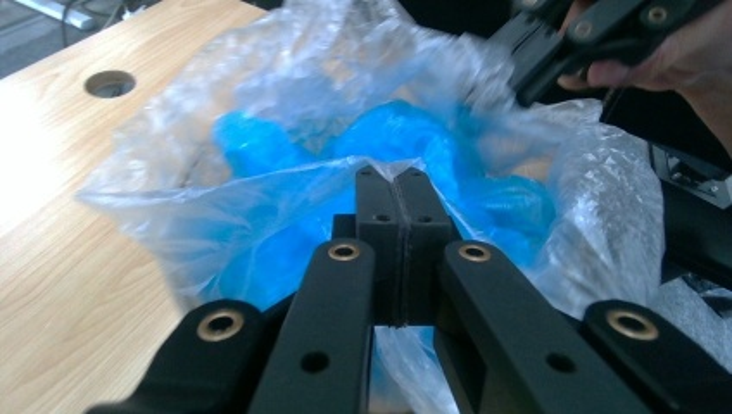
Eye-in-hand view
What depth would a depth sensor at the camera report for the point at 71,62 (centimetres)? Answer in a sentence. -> The point at 71,62 sits 42.0 cm from the camera.
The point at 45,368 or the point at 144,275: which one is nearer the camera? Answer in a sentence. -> Between the point at 45,368 and the point at 144,275, the lens is nearest to the point at 45,368.
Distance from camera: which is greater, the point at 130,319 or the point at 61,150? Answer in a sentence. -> Seen from the camera, of the point at 130,319 and the point at 61,150 the further one is the point at 61,150.
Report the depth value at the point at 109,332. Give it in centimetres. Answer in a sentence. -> The picture puts the point at 109,332 at a depth of 26.3 cm.
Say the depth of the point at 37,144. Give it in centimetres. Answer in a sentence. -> From where the picture was taken, the point at 37,144 is about 34.7 cm away.
